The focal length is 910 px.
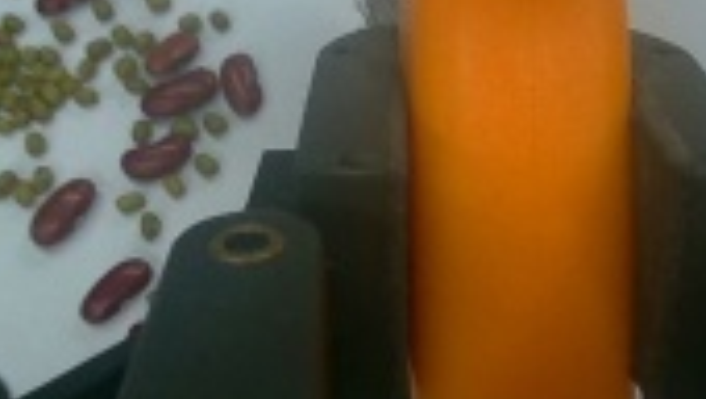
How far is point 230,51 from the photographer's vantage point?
204 millimetres

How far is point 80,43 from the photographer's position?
20.8cm

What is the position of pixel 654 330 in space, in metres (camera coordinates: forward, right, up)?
(0.081, 0.027, -0.012)

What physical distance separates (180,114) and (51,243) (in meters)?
0.038

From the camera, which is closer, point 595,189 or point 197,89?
point 595,189

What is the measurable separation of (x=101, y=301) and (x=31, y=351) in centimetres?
1.7

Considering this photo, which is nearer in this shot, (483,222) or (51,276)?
(483,222)

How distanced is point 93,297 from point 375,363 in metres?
0.124

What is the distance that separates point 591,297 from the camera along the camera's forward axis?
0.270 ft

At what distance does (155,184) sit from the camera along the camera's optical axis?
0.646ft

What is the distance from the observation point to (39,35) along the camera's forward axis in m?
0.210

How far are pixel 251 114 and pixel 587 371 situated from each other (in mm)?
129

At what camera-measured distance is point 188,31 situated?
20.6cm

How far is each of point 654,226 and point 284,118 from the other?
4.98 inches

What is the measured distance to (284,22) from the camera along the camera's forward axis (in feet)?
0.670

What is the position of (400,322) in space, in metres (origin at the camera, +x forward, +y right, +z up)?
(0.080, 0.004, -0.010)

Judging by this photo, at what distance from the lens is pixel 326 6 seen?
0.671 feet

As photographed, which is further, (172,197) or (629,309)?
(172,197)

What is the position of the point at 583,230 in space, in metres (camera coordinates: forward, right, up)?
(0.081, 0.021, -0.003)

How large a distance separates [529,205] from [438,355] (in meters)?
0.016

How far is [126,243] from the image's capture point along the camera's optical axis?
0.195 m
